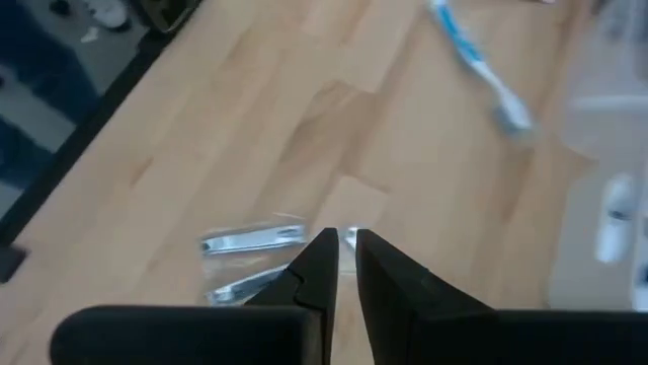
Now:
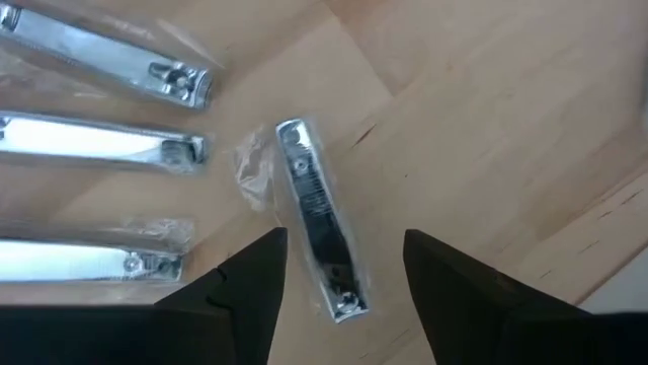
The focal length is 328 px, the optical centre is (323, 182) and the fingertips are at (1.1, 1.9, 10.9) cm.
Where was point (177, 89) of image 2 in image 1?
[293, 238]
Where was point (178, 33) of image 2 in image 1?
[283, 213]
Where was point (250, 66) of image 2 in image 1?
[316, 214]
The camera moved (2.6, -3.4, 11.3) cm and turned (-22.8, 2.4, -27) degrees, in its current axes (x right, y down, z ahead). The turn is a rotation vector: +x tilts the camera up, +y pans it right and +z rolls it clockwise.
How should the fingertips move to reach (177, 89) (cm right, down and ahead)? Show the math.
Same point in image 1: (293, 238)
Lens distortion: small
Corrected for the turn = (293, 238) rotated by (22.8, -2.4, 27) degrees = (287, 87)
Parallax in x = 287 - 177 = 110 px
Pixels from centre = 287 - 323 = -36 px
Depth = (focal length × move right - pixels from centre × move ahead) / parallax = (328 × 2.6 - (-36) × 11.3) / 110 = (852.8 - (-406.8)) / 110 = 1259.6 / 110 = 11.5 cm
Right of the camera = (x - centre x) × depth / focal length = (177 - 323) × 11.5 / 328 = -5.1 cm
Down from the camera = (y - centre y) × depth / focal length = (89 - 182) × 11.5 / 328 = -3.3 cm
From the fingertips = (right, down, depth) - fingertips = (-5.1, -3.3, 11.5) - (1.1, 1.9, 10.9) = (-6.2, -5.2, 0.6) cm
Between the fingers? no
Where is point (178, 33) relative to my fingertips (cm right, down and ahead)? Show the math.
Same point in image 1: (283, 213)
Lens distortion: small
Corrected for the turn = (283, 213) rotated by (22.8, -2.4, 27) degrees = (288, 57)
Parallax in x = 288 - 178 = 110 px
Pixels from centre = 288 - 323 = -35 px
Depth = (focal length × move right - pixels from centre × move ahead) / parallax = (328 × 2.6 - (-35) × 11.3) / 110 = (852.8 - (-395.5)) / 110 = 1248.3 / 110 = 11.3 cm
Right of the camera = (x - centre x) × depth / focal length = (178 - 323) × 11.3 / 328 = -5.0 cm
Down from the camera = (y - centre y) × depth / focal length = (33 - 182) × 11.3 / 328 = -5.1 cm
From the fingertips = (right, down, depth) - fingertips = (-5.0, -5.1, 11.3) - (1.1, 1.9, 10.9) = (-6.1, -7.0, 0.4) cm
Between the fingers? no
